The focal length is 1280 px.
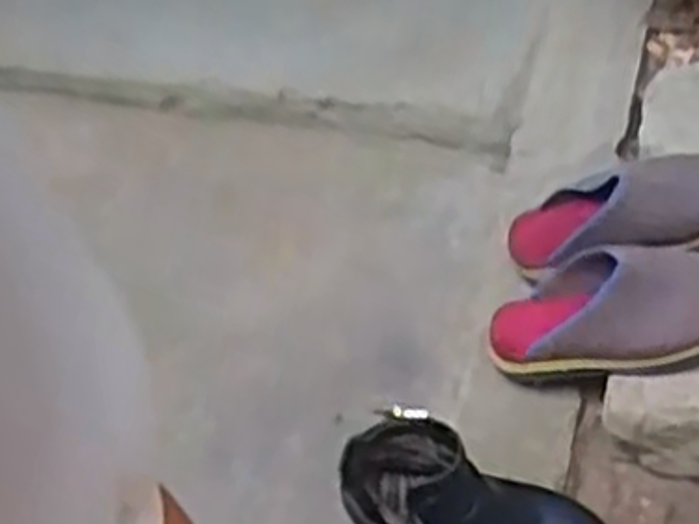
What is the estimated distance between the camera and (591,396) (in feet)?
3.95

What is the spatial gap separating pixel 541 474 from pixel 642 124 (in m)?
0.41

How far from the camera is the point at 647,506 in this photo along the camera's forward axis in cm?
118.2

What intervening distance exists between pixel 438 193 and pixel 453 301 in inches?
6.12

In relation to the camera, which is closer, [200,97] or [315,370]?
[315,370]

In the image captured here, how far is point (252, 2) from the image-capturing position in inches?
69.81

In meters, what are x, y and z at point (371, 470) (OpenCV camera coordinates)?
(0.018, 0.175, 1.075)

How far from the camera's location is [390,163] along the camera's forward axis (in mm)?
1546

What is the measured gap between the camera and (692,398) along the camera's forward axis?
1111mm

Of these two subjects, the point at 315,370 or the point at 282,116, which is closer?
the point at 315,370

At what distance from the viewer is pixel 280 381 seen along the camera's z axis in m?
1.43

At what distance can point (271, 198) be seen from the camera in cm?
155.4

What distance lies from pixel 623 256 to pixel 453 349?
279mm

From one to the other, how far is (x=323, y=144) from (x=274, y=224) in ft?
0.41

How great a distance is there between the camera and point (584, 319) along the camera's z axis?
3.767ft

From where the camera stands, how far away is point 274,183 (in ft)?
5.14

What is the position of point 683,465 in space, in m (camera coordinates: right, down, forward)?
(0.312, 0.189, 1.168)

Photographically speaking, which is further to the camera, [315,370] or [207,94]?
[207,94]

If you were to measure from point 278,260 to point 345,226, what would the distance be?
0.09m

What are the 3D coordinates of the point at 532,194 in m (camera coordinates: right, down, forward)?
(0.198, -0.073, 1.390)

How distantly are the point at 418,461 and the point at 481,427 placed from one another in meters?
0.17
